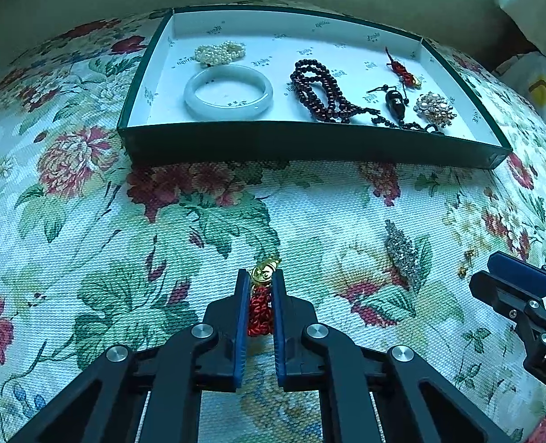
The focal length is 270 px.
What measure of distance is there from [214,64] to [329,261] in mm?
181

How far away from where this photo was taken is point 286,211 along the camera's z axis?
6.25 inches

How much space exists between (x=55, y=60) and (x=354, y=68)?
0.404 meters

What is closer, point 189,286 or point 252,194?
point 189,286

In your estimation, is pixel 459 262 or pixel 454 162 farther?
pixel 454 162

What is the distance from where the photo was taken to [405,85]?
0.251 m

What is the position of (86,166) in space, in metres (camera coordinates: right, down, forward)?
(-0.128, -0.037, 0.155)

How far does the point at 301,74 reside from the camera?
20.4 cm

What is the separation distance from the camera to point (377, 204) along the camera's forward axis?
17.1 centimetres

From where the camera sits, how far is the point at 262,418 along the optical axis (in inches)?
4.15

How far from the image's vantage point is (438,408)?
48 mm

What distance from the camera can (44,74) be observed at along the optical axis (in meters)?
0.204

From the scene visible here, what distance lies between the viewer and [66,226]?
13.4 centimetres

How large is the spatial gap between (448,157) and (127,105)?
240 millimetres

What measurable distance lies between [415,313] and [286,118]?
0.520 ft

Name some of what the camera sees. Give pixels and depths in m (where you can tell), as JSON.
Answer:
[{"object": "silver rhinestone brooch", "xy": [401, 251], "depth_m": 0.148}, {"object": "jade bangle", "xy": [228, 91]}, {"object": "green tray", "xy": [305, 142], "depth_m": 0.160}]

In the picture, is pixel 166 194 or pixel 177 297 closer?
pixel 177 297

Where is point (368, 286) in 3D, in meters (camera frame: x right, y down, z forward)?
(0.053, 0.036, 0.144)
